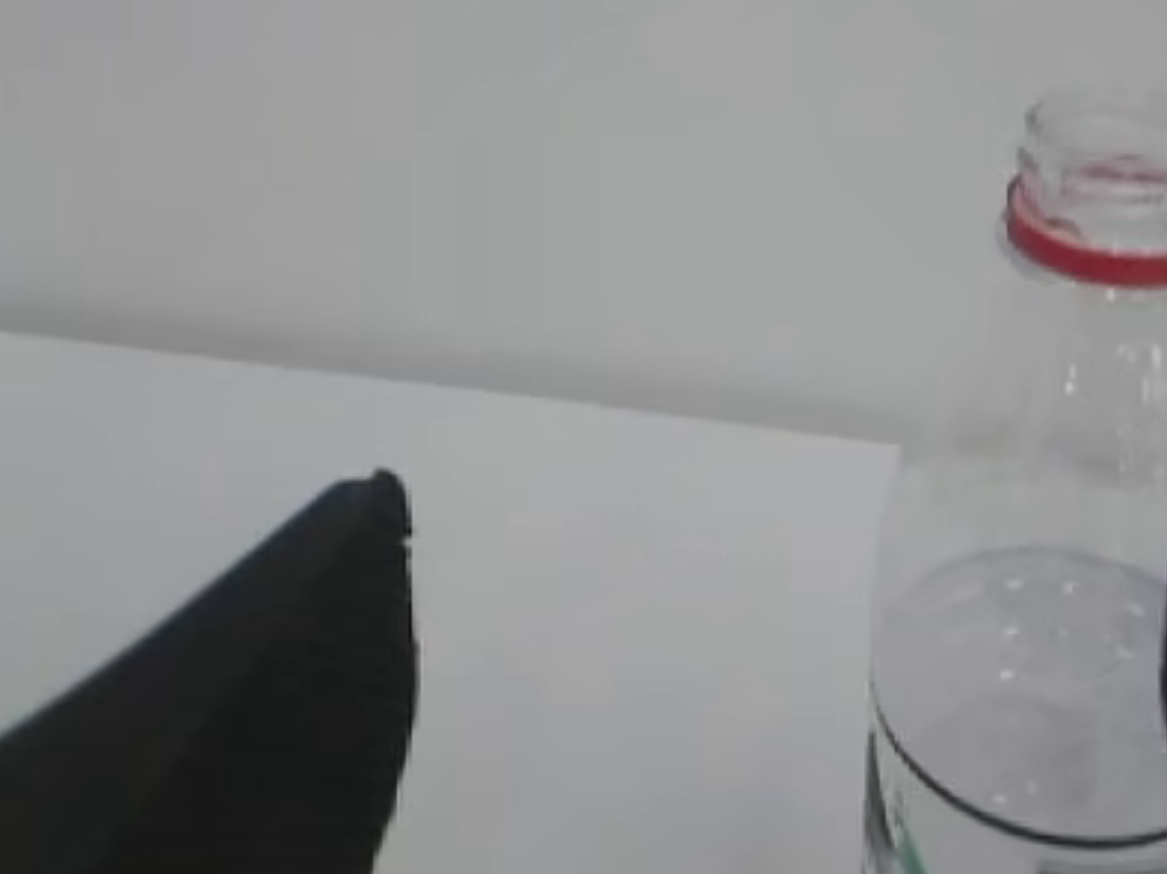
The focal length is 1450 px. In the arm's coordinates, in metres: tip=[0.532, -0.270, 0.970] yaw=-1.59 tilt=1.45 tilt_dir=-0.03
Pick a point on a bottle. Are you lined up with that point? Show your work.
Bottle: at (1073, 579)
Going straight down, the gripper lands: below the image
Error right in the image ≈ 0.046 m
Error up in the image ≈ 0.061 m
Image right, in the arm's axes = (cos(yaw), sin(yaw)) = (cos(-1.59), sin(-1.59)) = (-0.019, -1.000)
Image up, in the arm's axes = (-sin(yaw), cos(yaw)) = (1.000, -0.019)
Move = error right · image right + error up · image up = 0.046 · (-0.019, -1.000) + 0.061 · (1.000, -0.019) = (0.060, -0.047) m
Goal = tip + move = (0.532, -0.270) + (0.060, -0.047) = (0.592, -0.317) m
Distance to move = √(0.060² + (-0.047)²) = 0.076 m
Lined up (within 0.02 m)? 0.076 ≥ 0.02, so no
